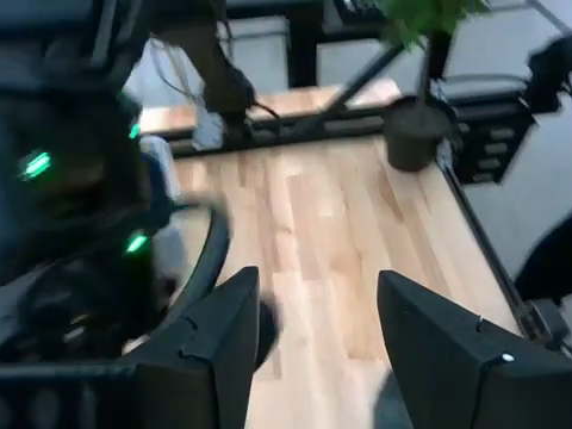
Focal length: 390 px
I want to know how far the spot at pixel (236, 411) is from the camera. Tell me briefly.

The estimated depth of the spot at pixel (236, 411) from the camera is 80mm.

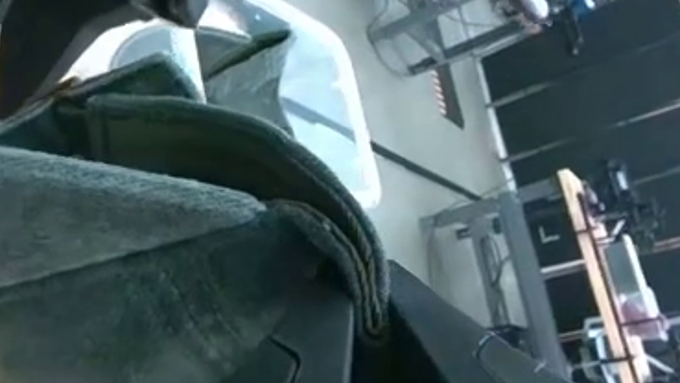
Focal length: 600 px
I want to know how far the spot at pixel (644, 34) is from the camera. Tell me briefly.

The estimated depth of the spot at pixel (644, 34) from the camera is 3900mm.

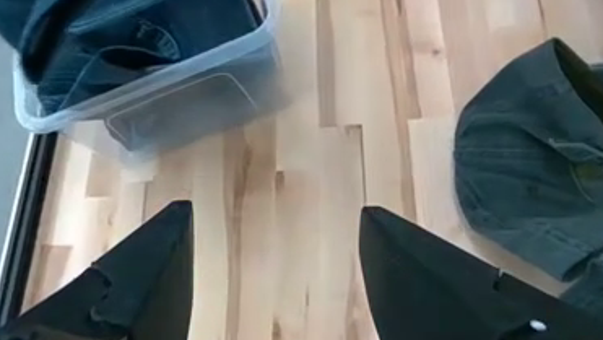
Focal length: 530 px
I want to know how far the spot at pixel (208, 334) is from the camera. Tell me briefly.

The estimated depth of the spot at pixel (208, 334) from the camera is 535mm.

